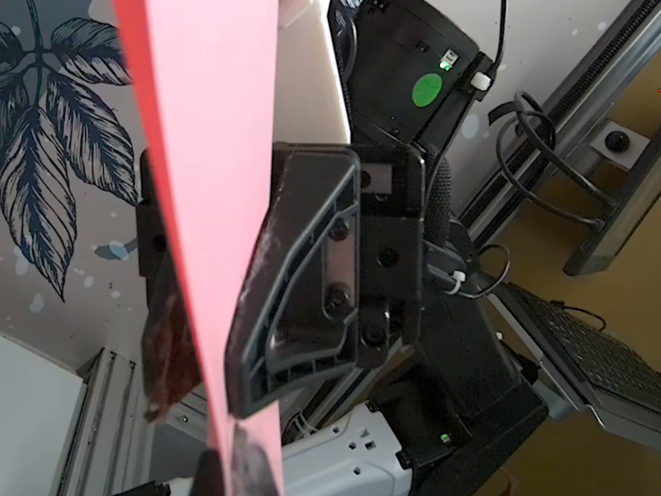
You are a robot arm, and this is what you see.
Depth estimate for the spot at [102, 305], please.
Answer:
703 millimetres
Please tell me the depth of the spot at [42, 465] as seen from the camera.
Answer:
560 millimetres
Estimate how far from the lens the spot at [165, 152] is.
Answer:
73 millimetres
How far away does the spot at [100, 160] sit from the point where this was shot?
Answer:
610 millimetres
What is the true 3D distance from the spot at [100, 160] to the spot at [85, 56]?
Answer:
117 millimetres
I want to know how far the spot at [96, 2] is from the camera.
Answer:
526 millimetres
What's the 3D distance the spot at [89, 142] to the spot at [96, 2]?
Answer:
151 millimetres
